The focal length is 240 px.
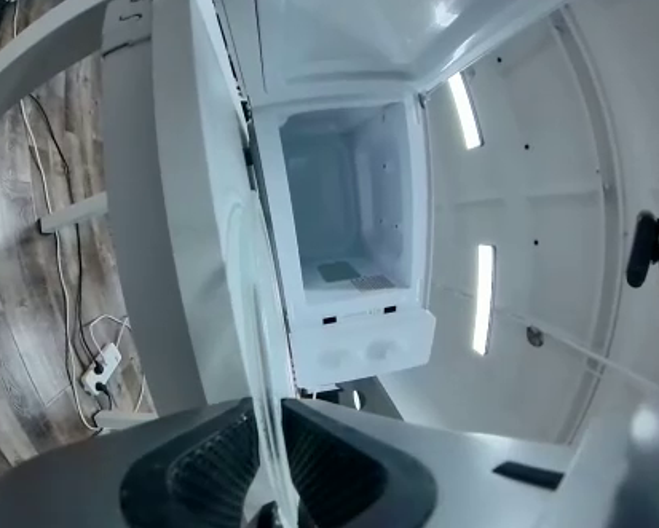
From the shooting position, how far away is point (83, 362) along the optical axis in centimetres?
52.2

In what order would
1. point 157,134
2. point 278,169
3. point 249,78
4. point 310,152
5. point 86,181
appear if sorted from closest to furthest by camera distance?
1. point 157,134
2. point 249,78
3. point 278,169
4. point 310,152
5. point 86,181

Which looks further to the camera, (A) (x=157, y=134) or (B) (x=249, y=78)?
(B) (x=249, y=78)

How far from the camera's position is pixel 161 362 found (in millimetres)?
101

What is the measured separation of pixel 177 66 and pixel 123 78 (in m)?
0.056

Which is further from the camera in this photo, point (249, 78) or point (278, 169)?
point (278, 169)

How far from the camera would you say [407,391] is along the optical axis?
11.678 feet

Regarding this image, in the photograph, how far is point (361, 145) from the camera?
19.77 inches

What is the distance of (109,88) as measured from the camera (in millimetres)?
90

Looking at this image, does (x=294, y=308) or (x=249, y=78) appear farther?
(x=294, y=308)

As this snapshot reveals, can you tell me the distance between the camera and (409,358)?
399mm

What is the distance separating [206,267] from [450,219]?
174.35 inches

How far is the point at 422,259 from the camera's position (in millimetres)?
387

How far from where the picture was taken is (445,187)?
3.910 meters

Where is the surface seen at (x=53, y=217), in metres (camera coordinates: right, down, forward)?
(-0.838, -0.169, 0.437)

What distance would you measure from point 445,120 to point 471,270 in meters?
2.293

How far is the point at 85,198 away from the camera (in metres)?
0.656

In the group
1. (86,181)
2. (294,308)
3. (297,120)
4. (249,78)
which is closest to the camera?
(249,78)

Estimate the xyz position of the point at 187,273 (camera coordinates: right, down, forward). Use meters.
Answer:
(-0.058, 0.003, 0.087)

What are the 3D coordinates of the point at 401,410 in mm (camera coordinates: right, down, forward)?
(1131, 2091, 3214)

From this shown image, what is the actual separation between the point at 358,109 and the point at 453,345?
4.341m

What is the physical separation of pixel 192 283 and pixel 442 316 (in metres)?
4.608

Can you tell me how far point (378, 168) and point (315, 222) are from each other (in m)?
0.195
